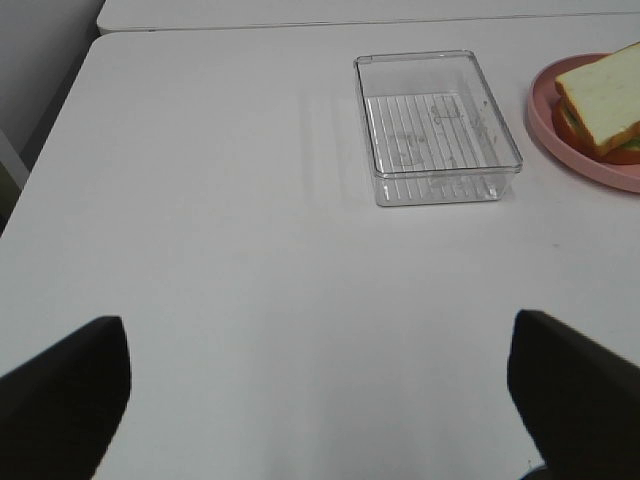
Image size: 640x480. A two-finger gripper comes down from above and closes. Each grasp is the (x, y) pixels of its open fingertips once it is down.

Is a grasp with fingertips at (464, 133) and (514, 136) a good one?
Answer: Yes

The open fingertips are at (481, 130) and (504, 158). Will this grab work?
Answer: No

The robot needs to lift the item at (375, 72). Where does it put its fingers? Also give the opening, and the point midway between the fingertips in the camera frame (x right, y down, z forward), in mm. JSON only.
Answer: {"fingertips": [[463, 138], [516, 134]], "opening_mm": 55, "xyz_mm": [176, -84, 508]}

